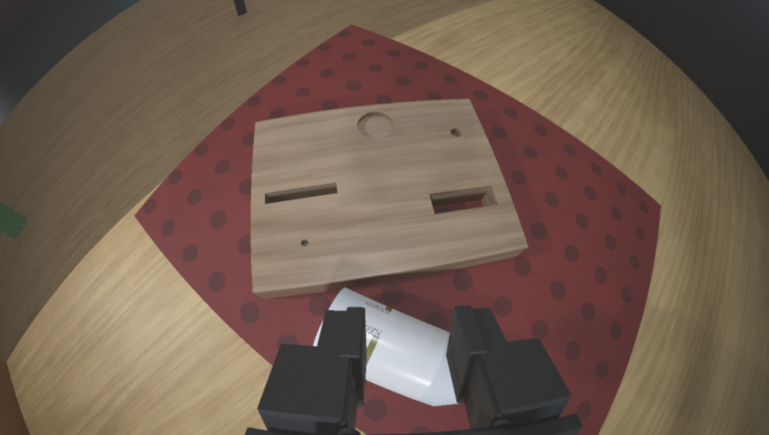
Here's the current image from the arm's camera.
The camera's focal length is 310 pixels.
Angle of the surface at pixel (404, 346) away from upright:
81°
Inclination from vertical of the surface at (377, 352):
78°
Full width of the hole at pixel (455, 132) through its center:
0.01 m
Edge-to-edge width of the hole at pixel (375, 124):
0.03 m
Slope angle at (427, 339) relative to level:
33°
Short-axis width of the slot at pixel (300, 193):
0.01 m
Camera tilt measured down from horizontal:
66°
